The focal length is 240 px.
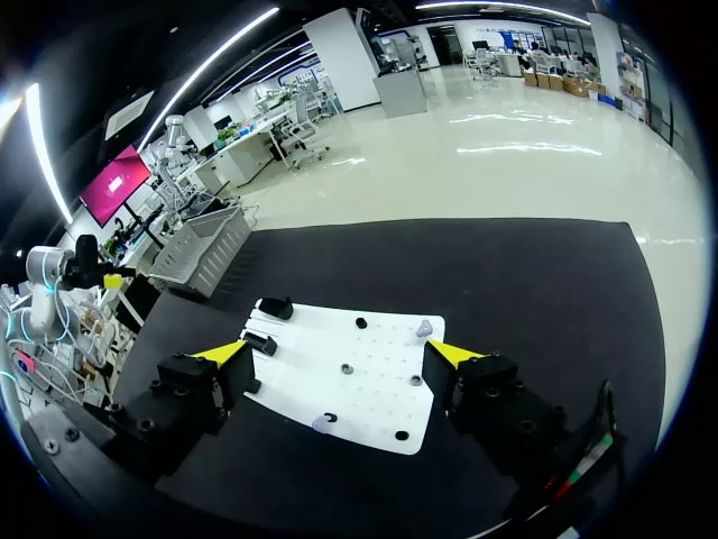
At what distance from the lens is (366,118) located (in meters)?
3.72

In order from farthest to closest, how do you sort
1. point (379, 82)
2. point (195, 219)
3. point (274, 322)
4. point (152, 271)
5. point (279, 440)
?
1. point (379, 82)
2. point (195, 219)
3. point (152, 271)
4. point (274, 322)
5. point (279, 440)

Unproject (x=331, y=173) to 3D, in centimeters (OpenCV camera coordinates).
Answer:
(-15.8, -99.4, 253.6)

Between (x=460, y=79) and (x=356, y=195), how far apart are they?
16.581ft

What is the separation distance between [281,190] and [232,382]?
2939 mm

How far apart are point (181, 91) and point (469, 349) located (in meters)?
5.36

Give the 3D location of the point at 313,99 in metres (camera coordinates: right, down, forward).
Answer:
(-0.672, -3.414, 4.104)

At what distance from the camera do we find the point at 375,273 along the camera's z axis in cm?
34.1

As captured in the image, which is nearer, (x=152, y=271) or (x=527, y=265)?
(x=527, y=265)

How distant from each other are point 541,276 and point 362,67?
510.2 centimetres

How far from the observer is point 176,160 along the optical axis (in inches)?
83.72

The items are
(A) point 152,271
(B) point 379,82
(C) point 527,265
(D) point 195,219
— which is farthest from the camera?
(B) point 379,82

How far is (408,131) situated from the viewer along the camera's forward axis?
8.713 feet

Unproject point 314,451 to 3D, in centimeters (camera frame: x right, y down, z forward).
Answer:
(-3.4, 21.0, 19.9)

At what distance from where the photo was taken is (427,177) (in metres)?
1.83

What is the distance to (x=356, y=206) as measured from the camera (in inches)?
75.69

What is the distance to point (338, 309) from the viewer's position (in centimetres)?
31.6

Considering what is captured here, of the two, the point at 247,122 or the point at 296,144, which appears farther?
the point at 247,122

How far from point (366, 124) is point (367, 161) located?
1.57 m

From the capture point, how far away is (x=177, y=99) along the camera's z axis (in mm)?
3073

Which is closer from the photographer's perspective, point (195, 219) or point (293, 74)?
point (195, 219)

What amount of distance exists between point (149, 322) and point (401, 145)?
2.73 metres

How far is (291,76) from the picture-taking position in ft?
14.79
